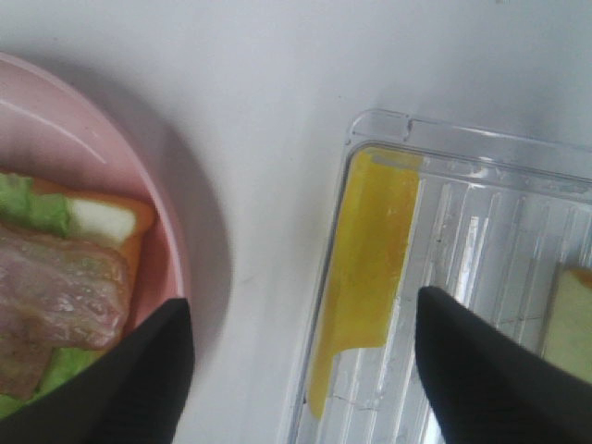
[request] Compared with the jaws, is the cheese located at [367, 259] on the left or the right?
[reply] right
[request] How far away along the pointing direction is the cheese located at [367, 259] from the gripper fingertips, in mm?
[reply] 78
